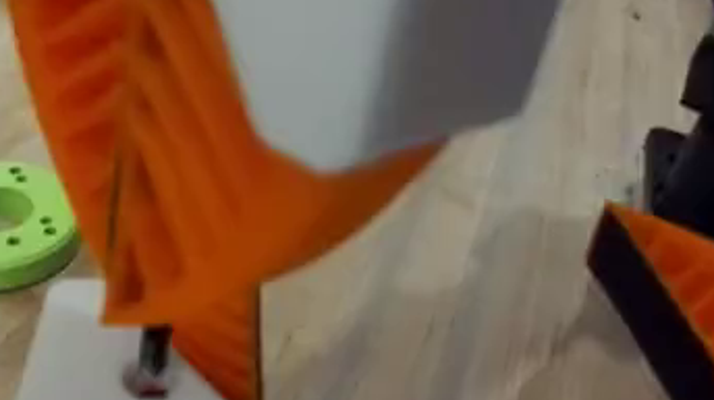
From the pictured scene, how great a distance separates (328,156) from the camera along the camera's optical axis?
81 mm

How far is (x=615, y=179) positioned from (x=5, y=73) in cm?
43.6

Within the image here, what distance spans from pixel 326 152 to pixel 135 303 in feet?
0.20

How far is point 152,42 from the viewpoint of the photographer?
0.11 metres

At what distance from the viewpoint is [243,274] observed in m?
0.11

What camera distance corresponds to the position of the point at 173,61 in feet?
0.35

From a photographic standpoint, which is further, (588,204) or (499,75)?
(588,204)

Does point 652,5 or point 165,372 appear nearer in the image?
point 165,372

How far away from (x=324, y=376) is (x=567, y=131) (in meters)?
0.31

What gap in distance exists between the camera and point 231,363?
0.15m

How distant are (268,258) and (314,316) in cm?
29.2

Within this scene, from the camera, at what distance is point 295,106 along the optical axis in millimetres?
81

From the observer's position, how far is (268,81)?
3.23 inches

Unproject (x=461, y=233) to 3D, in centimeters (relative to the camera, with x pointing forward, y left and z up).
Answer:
(46.9, -6.2, -2.0)

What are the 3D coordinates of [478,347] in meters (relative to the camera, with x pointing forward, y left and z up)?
(0.396, -0.060, -0.075)

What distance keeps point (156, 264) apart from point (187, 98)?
3.0 cm

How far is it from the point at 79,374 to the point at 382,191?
8.0 cm

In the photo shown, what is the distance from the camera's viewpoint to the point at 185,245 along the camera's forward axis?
0.372 ft

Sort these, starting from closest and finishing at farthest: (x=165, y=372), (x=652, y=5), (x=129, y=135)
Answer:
(x=129, y=135) → (x=165, y=372) → (x=652, y=5)

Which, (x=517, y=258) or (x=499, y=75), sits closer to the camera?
(x=499, y=75)

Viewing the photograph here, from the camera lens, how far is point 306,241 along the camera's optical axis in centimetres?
10.1

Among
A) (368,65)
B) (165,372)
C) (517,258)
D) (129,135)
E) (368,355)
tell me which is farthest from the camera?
(517,258)

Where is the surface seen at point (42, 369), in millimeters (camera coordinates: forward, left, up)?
(129, 56, -31)
